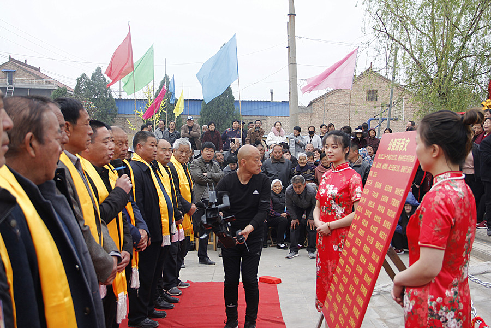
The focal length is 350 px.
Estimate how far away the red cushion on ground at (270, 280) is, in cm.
514.5
